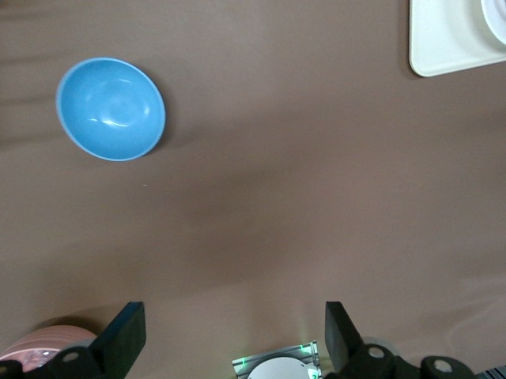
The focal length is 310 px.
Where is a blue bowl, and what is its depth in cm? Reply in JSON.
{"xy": [109, 104], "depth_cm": 43.5}
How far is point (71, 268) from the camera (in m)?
0.531
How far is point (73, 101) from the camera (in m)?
0.407
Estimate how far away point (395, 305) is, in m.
0.675
